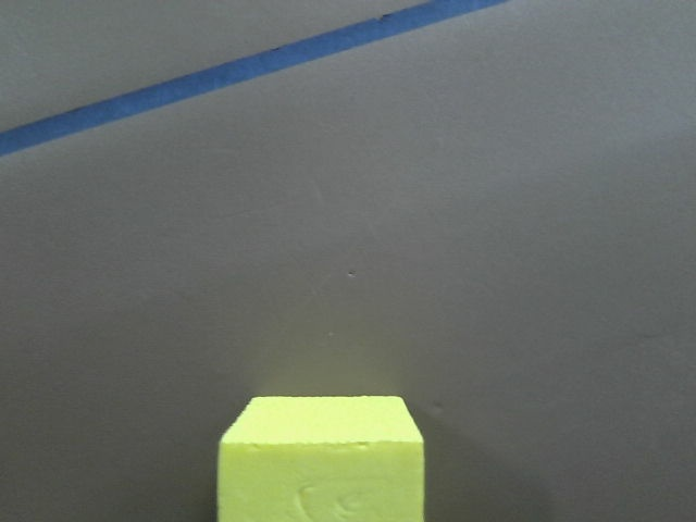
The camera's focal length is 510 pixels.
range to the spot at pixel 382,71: 0.217 meters.
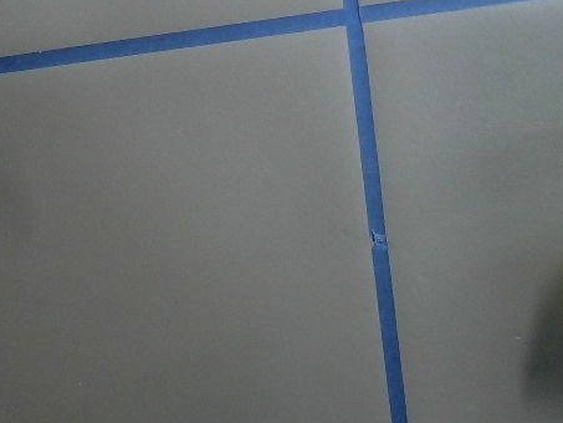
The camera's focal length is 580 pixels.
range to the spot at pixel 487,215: 0.353 meters.
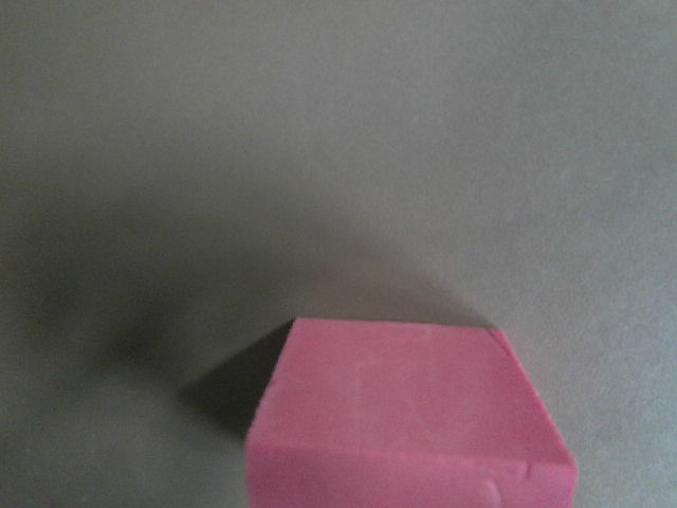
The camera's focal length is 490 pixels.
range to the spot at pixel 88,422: 0.166 meters.
